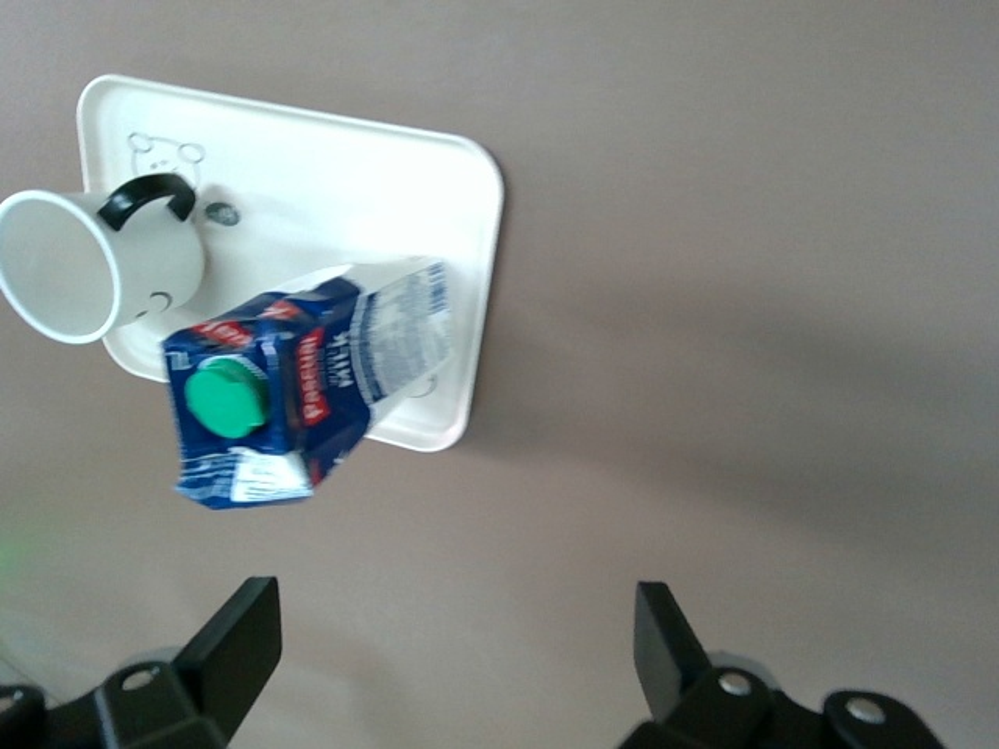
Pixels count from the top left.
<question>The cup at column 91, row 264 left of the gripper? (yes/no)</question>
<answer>Yes.</answer>
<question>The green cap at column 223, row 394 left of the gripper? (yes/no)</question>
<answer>Yes.</answer>
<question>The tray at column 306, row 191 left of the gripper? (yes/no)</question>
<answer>Yes.</answer>
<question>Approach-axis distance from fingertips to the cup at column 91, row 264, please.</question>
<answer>27.4 centimeters.</answer>
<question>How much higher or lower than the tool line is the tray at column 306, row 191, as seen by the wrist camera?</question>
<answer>15.6 centimeters up.</answer>
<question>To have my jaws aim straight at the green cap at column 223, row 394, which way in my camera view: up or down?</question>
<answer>Up.</answer>
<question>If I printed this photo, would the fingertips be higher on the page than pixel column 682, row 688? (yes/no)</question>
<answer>Yes.</answer>
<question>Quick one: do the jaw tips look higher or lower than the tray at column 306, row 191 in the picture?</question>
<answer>Lower.</answer>
